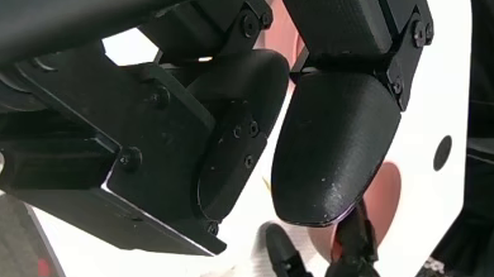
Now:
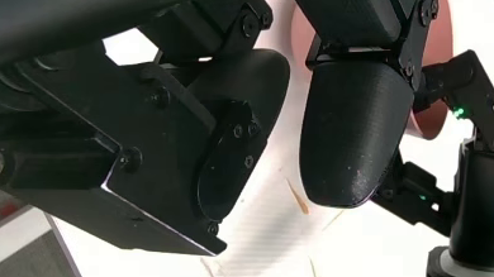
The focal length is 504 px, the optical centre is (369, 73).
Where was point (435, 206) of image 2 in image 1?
moved
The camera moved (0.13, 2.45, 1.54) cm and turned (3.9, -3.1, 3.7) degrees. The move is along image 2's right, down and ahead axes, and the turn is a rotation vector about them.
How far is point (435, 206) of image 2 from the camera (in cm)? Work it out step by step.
Match in image 1: it moved, so can't triangulate
Estimated depth ≈ 32.7 cm
